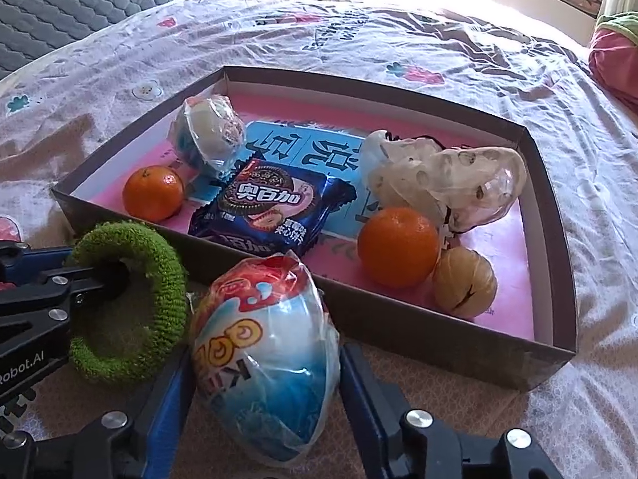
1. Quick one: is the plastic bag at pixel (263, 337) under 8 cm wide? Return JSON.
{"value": true}
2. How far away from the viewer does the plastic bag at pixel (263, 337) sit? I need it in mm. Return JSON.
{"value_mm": 95}
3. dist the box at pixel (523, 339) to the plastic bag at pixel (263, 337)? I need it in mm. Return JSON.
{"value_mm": 102}
